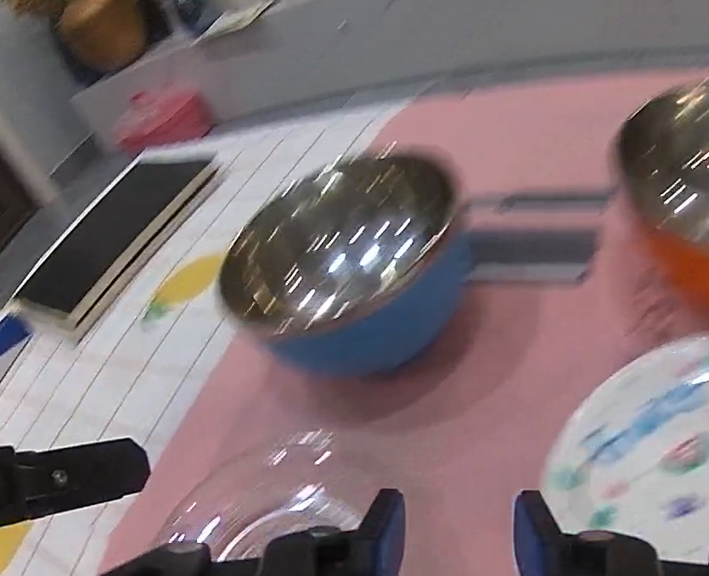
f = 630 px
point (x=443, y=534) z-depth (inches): 10
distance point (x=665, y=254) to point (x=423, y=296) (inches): 4
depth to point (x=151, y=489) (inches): 13
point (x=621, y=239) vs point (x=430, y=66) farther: point (x=430, y=66)
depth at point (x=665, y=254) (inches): 10
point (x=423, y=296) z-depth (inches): 11
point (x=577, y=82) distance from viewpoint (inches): 19
